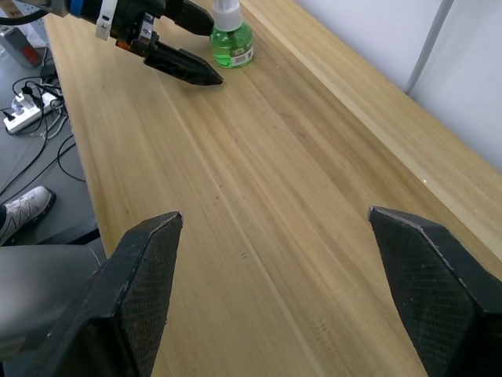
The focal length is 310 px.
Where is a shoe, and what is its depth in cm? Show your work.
Position in the image: (22, 211)
Edges: (14, 200), (30, 222)
Size in pixels = √((30 - 14)² + (222 - 200)²) = 27 px
Physical size ≈ 8.2 cm
Depth = focal length · physical size / size in pixels = 310 · 8.2 / 27 = 94.1 cm
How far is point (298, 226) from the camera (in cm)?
24.3
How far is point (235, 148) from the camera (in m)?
0.287
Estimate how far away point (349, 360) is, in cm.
19.3
